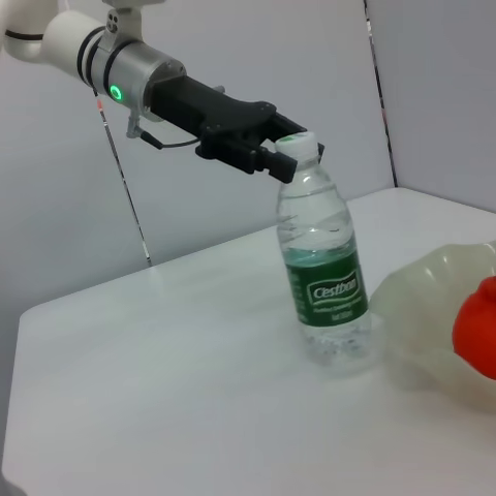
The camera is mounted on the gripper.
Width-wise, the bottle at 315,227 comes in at 61 mm.
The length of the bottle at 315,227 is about 207 mm.
